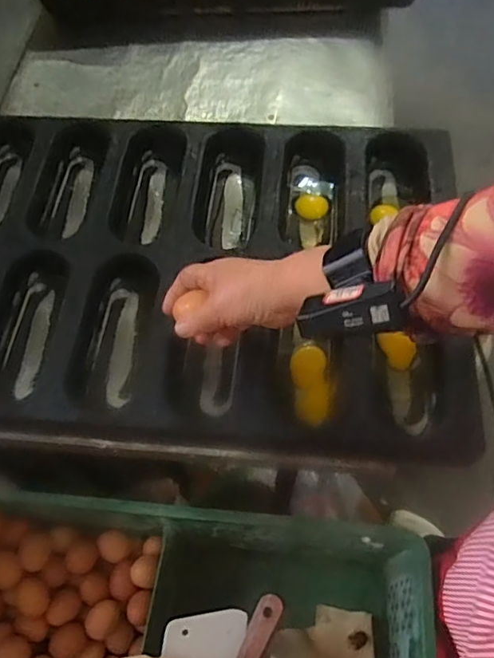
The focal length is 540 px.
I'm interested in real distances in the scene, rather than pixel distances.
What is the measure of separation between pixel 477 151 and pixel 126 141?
136.1cm

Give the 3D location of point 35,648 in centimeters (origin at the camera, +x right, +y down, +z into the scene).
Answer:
(-27.4, 41.5, 67.9)

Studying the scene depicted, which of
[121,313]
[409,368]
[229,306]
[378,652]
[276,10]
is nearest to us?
[229,306]

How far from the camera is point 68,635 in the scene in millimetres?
695

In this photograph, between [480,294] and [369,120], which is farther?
[369,120]

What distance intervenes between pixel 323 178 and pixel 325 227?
9.6 centimetres

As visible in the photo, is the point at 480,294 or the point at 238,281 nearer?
the point at 480,294

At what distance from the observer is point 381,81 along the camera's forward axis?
2.645 ft

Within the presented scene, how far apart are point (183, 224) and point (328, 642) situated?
0.577 m

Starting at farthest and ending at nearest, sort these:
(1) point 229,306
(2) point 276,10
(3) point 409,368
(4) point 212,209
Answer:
(2) point 276,10
(4) point 212,209
(3) point 409,368
(1) point 229,306

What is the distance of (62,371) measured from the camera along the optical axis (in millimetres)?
519

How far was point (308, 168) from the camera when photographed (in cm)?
68.4

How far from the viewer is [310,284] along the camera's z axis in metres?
0.412

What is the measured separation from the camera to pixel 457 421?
0.465m

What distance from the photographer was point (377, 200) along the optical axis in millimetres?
661

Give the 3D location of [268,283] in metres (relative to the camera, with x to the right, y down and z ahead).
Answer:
(0.017, -0.035, 0.430)

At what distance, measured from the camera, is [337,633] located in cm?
72.0

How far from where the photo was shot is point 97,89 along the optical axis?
784mm

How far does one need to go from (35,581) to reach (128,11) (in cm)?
85.4

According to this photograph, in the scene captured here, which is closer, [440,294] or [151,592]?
[440,294]

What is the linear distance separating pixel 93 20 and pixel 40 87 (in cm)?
17.6

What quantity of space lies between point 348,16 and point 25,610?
98.7 cm

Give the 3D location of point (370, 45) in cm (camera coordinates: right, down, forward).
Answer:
(18.6, -42.3, 84.0)
